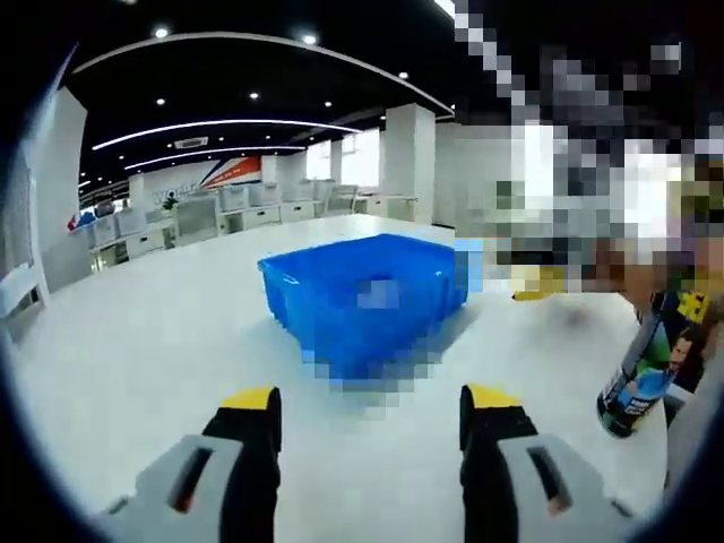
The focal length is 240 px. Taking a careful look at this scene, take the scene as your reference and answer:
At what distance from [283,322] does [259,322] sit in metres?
0.037

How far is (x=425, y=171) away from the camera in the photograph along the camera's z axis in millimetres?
4110

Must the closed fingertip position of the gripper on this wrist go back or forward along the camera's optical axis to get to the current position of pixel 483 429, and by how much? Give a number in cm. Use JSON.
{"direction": "back", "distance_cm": 6.0}

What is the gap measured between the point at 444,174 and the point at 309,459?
520.0 centimetres

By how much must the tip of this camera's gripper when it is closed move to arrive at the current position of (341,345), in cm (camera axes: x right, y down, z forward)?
(-1.9, 0.3, 5.2)

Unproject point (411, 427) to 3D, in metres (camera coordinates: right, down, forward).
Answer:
(0.030, 0.110, 0.147)

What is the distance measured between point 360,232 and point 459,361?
0.621 metres

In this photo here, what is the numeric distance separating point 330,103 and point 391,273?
16.255ft

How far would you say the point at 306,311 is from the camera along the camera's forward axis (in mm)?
193

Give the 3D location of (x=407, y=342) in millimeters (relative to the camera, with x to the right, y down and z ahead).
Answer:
(39, 68, 236)

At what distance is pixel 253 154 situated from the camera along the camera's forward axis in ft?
19.685

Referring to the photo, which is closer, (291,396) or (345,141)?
(291,396)

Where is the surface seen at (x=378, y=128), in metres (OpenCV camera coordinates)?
(0.208, -3.496, 4.896)

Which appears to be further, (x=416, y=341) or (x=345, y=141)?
(x=345, y=141)

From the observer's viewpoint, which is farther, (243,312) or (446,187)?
(446,187)

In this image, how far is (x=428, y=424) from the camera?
0.148 meters

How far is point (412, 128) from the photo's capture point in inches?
145.15

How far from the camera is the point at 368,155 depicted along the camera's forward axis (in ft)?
17.127

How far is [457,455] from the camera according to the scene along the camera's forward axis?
11.9cm

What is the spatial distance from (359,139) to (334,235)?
18.360 ft

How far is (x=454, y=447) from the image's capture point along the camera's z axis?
0.411 feet

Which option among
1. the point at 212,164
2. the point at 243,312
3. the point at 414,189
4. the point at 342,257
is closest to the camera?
the point at 243,312

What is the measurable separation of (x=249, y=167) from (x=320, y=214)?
5167 millimetres

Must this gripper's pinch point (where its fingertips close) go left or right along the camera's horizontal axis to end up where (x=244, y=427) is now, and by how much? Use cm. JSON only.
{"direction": "left", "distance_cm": 4.1}

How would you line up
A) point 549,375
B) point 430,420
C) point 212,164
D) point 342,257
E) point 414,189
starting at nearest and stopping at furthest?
point 430,420 < point 549,375 < point 342,257 < point 414,189 < point 212,164

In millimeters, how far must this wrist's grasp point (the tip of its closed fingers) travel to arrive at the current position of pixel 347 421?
65

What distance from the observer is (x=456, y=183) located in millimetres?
4386
